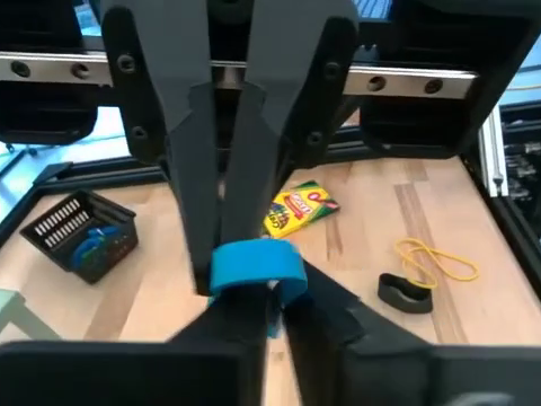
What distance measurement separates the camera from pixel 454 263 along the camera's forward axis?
0.403 meters

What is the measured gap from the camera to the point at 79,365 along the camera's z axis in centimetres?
3.4

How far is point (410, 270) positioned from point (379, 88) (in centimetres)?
31.7

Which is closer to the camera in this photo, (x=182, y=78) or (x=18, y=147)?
(x=182, y=78)

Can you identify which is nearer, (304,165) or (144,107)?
(144,107)

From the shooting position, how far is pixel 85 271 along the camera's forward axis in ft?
1.468

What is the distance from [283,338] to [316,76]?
307mm

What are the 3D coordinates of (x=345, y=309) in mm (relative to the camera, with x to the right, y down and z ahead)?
(14, 21, 72)

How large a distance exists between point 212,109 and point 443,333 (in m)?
0.339

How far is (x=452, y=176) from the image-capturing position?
0.508 m

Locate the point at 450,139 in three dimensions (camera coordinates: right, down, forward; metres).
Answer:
(0.070, -0.025, 0.149)

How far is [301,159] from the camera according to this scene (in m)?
0.136

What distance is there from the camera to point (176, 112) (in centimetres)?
9.1

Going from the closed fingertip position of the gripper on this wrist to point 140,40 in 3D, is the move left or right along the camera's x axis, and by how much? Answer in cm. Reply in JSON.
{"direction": "left", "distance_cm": 3.6}

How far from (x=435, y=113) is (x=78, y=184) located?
64.3cm

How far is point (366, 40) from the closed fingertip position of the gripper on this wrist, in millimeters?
83

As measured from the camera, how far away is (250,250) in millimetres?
77

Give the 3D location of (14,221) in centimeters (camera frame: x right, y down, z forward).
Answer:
(-44.6, 3.2, 59.4)

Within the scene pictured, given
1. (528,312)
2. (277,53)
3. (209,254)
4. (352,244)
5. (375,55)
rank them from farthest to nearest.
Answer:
(352,244), (528,312), (375,55), (277,53), (209,254)

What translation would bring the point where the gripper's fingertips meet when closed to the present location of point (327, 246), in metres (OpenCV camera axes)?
(0.067, 0.032, 0.339)

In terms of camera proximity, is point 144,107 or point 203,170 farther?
point 144,107

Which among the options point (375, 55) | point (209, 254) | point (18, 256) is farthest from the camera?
point (18, 256)

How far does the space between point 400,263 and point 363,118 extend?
0.970 ft

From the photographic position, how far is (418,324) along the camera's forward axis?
0.357m

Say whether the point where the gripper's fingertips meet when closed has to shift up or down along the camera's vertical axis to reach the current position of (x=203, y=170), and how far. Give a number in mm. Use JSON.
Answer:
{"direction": "up", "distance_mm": 28}

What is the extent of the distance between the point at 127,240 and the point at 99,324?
0.119m

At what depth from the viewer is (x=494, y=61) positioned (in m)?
0.126
